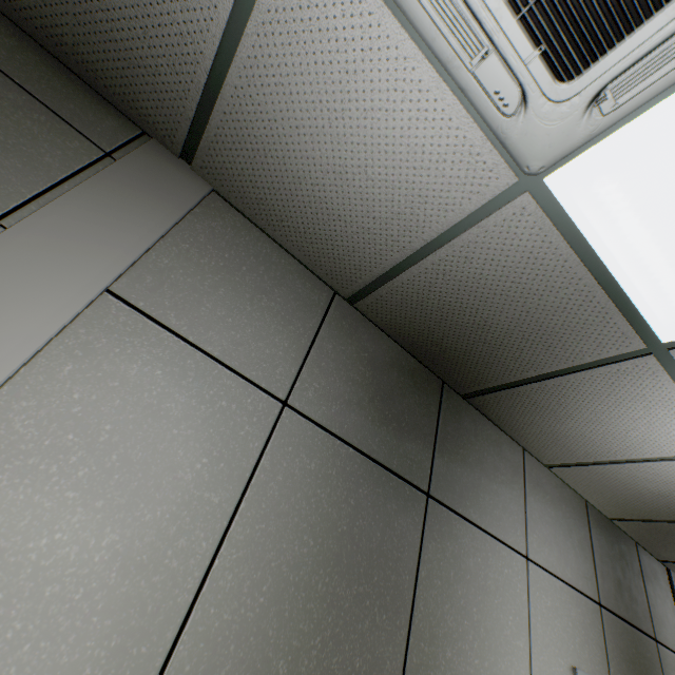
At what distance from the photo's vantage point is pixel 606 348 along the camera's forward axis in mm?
1548

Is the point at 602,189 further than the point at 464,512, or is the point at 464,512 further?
the point at 464,512

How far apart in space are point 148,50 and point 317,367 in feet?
4.42

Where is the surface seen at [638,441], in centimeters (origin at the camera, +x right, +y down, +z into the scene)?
(176, 61, 197)

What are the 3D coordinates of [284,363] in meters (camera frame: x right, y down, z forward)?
(-0.23, 0.11, 1.48)

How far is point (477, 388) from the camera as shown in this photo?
206 cm

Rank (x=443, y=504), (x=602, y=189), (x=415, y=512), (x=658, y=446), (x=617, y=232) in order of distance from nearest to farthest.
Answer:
(x=602, y=189) → (x=617, y=232) → (x=415, y=512) → (x=443, y=504) → (x=658, y=446)

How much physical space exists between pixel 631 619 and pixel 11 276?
4.22m

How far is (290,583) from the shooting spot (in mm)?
1186

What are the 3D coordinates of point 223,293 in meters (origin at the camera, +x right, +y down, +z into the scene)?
(-0.48, -0.18, 1.42)

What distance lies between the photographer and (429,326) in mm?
1788

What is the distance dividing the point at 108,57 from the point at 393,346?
1.76m

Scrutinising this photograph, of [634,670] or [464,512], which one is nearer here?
[464,512]

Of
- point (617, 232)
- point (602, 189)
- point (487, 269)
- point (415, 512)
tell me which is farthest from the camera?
point (415, 512)

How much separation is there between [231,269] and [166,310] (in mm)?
351

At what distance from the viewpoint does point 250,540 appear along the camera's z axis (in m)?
1.16

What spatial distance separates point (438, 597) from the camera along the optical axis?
1.55 meters

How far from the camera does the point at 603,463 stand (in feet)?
7.45

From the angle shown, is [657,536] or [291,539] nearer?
[291,539]

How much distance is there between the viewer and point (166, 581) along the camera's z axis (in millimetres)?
984

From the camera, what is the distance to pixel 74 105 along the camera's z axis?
51.4 inches

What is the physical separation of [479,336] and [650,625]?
3.05m

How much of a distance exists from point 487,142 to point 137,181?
1294 mm
